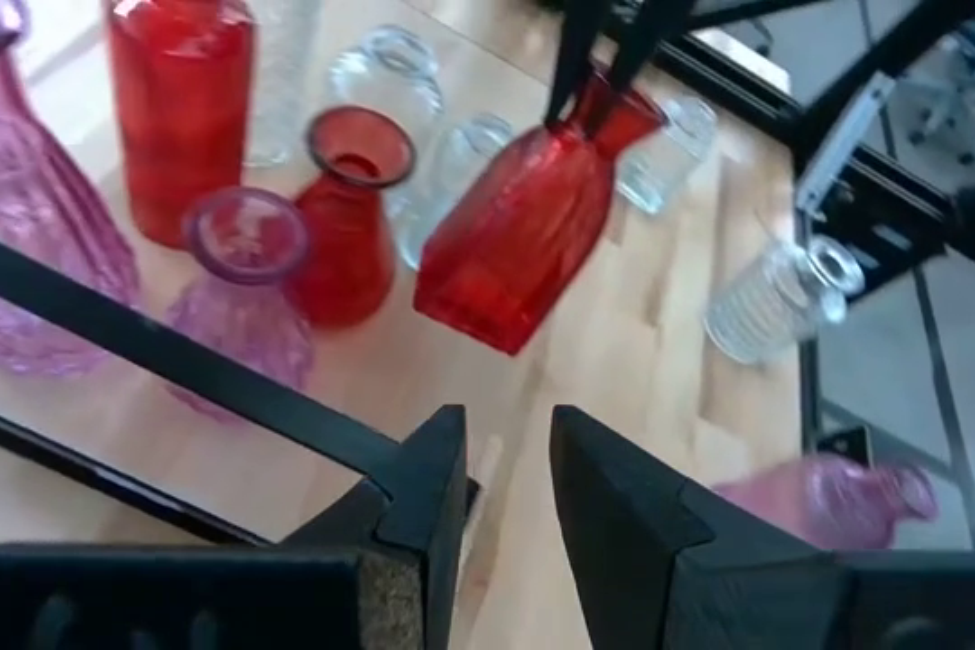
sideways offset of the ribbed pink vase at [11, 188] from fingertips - Left: 15.3 cm.
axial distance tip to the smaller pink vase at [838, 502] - 14.7 cm.
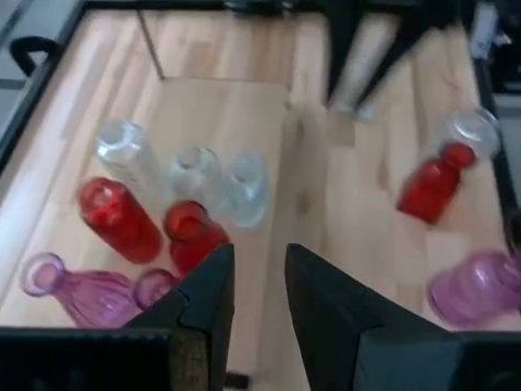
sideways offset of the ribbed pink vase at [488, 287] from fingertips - Right: 22.2 cm.
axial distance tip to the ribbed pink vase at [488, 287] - 17.4 cm.
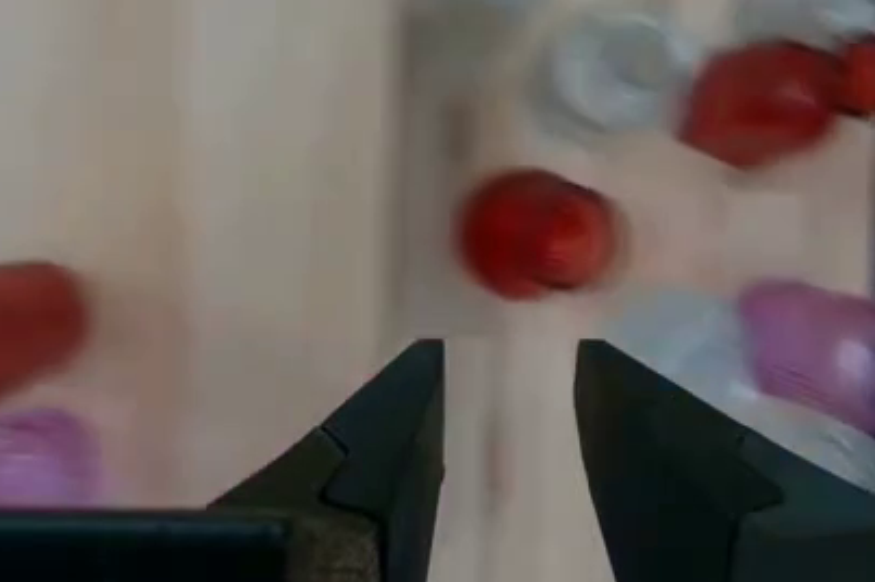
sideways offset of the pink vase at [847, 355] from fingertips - Right: 16.5 cm.
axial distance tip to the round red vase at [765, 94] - 23.5 cm.
